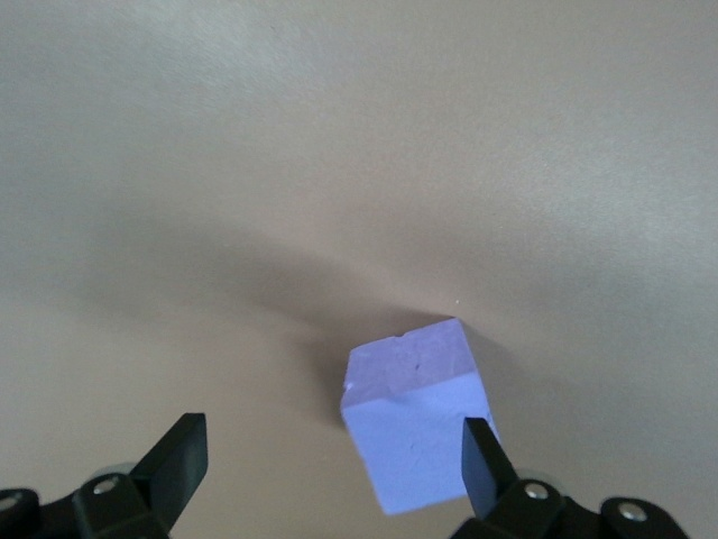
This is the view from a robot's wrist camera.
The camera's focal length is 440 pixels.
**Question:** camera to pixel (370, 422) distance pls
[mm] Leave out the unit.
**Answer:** 182

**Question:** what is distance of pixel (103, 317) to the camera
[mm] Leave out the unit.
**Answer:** 239

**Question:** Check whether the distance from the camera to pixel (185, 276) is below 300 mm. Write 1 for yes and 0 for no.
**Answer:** 1

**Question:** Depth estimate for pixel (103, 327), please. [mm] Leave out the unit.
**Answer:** 240

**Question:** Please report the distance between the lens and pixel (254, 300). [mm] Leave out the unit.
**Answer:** 231

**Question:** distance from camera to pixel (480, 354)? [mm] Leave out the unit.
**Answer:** 232

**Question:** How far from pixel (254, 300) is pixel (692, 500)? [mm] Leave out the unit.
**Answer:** 277

